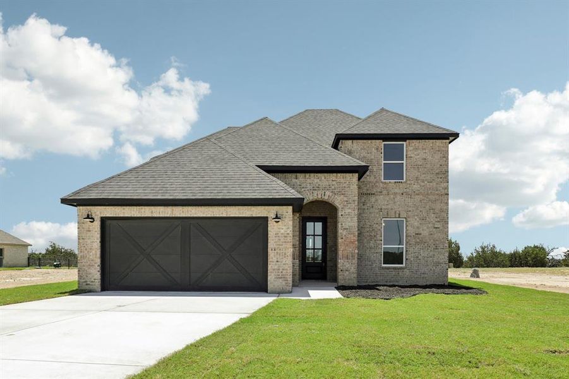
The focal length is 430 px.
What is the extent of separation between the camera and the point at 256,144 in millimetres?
17656

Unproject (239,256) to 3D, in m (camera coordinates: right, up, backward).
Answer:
(-1.44, -2.13, -13.86)

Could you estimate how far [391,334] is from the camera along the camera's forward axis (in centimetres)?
742

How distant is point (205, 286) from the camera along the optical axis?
13898mm

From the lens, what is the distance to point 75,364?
5812 mm

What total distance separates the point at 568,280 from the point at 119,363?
2588 centimetres

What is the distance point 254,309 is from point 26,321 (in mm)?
4782

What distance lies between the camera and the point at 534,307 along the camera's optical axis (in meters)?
11.5

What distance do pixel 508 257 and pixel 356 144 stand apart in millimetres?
27204

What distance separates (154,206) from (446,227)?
11324 mm

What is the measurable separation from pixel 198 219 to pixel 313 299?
4.60 m

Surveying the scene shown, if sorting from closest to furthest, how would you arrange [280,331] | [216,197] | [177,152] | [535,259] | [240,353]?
[240,353] < [280,331] < [216,197] < [177,152] < [535,259]

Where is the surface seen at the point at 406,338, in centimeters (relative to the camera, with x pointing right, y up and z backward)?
(202, -246, -716)

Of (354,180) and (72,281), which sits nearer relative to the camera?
(354,180)

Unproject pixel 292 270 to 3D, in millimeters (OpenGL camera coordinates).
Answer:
(298, -2927, -15734)

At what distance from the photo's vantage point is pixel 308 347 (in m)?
6.39

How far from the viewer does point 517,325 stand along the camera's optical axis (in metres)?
8.61

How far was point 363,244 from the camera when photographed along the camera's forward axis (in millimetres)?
17266

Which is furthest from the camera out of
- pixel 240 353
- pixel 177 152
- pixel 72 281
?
pixel 72 281

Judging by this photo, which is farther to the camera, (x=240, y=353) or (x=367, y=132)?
(x=367, y=132)

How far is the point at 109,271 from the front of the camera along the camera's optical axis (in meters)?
14.2

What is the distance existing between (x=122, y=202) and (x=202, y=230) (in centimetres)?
270

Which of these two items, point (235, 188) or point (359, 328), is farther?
point (235, 188)
